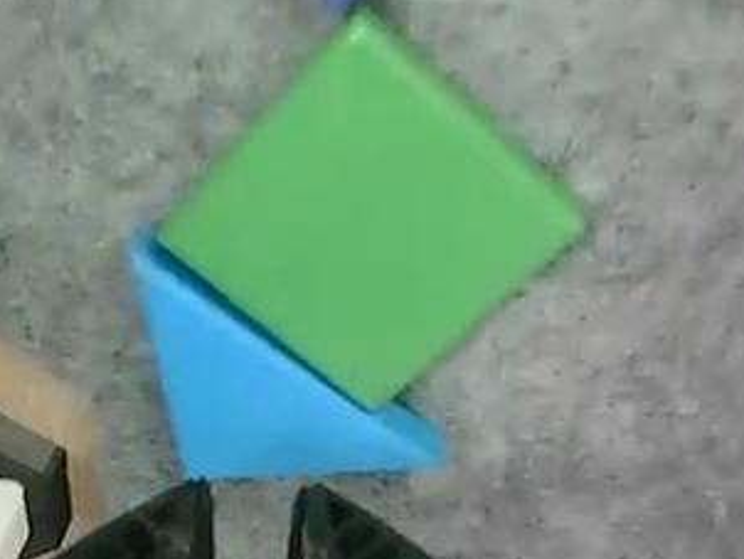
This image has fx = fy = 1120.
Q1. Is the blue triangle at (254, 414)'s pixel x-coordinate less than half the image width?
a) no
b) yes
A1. b

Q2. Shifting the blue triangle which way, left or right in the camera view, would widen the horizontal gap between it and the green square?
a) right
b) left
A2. b

